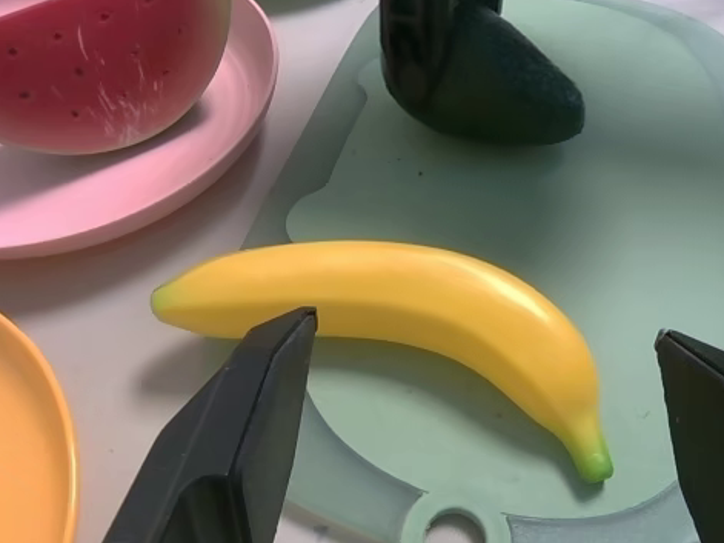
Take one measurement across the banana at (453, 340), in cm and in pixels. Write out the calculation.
True size ≈ 13.1 cm
Edge pixels: (226, 255), (599, 395)
Apparent size = √((599 - 226)² + (395 - 255)²) = 398 px
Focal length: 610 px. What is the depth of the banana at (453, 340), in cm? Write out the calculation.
Depth = focal length · true size / apparent size = 610 · 13.1 / 398 = 20.1 cm
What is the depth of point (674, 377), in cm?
11.8
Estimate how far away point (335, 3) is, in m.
0.352
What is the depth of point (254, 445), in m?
0.085
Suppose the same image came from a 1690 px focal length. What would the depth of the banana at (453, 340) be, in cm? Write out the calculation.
Depth = focal length · true size / apparent size = 1690 · 13.1 / 398 = 55.6 cm
